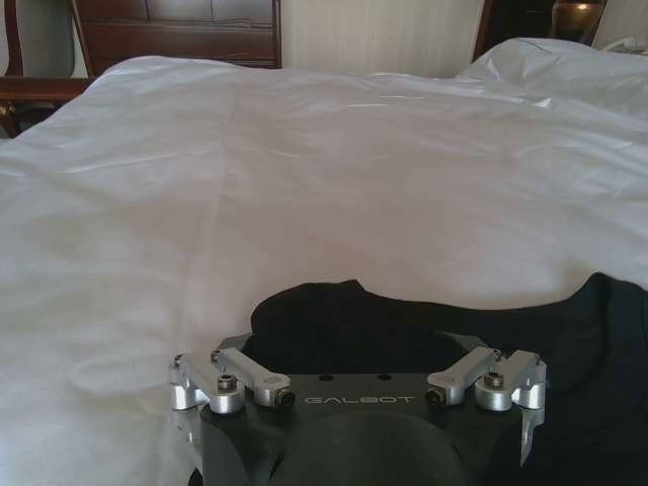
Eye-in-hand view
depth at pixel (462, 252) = 31.1 centimeters.
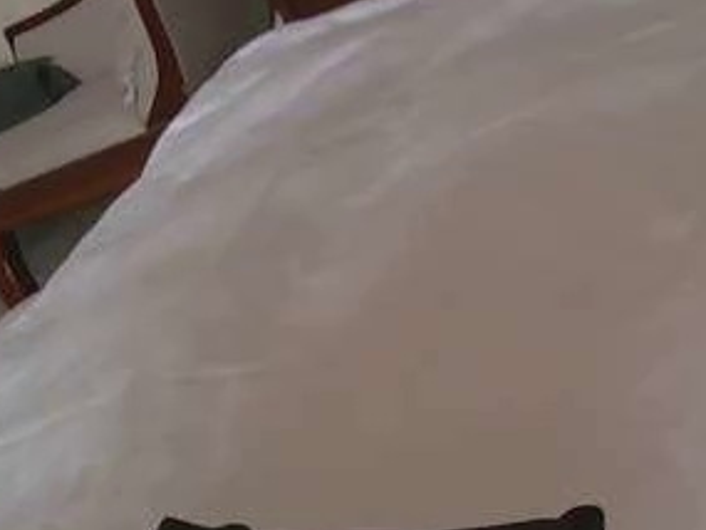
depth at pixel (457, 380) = 49.8 centimeters.
